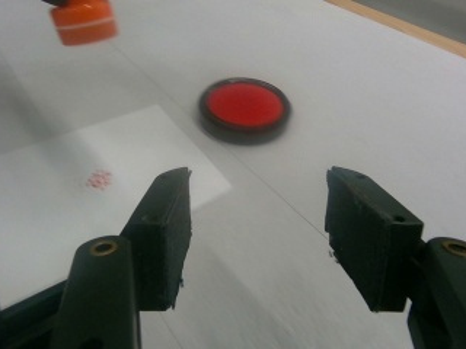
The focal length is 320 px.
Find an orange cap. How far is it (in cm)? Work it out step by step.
Pixel: (85, 22)
Opposite edges: (56, 26), (112, 15)
Size in pixels = sqrt((112 - 56)**2 + (26 - 15)**2) = 57 px
True size ~ 2.3 cm
Distance from the camera = focal length * true size / size in pixels = 320 * 2.3 / 57 = 12.9 cm
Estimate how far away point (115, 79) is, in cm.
26.7
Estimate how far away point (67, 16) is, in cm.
13.1
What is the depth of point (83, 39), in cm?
13.7
